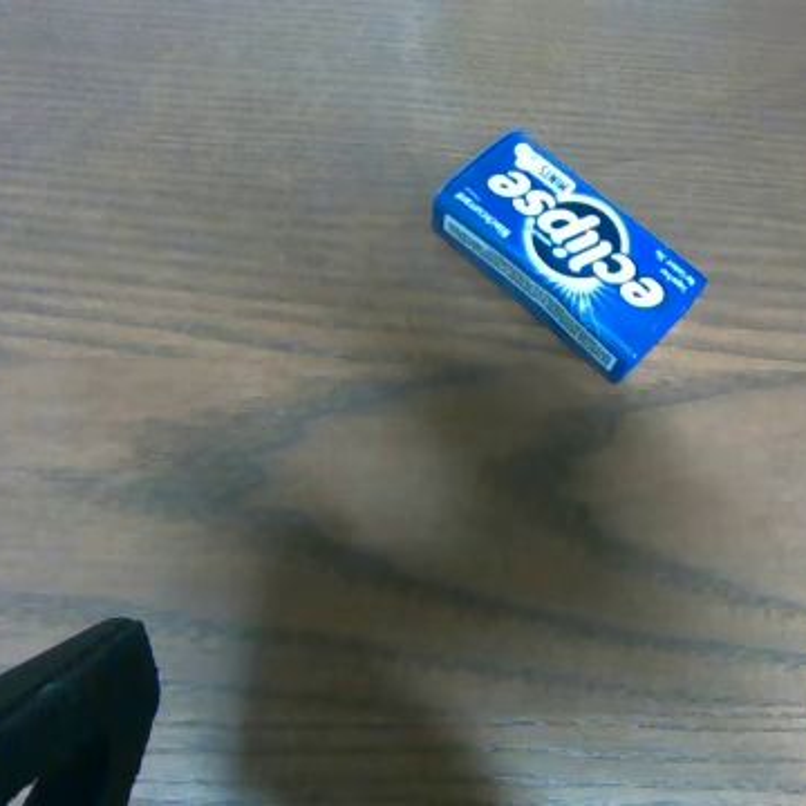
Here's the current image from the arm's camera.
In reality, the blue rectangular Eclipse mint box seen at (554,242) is 4 cm wide.
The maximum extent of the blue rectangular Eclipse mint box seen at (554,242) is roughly 8 cm.
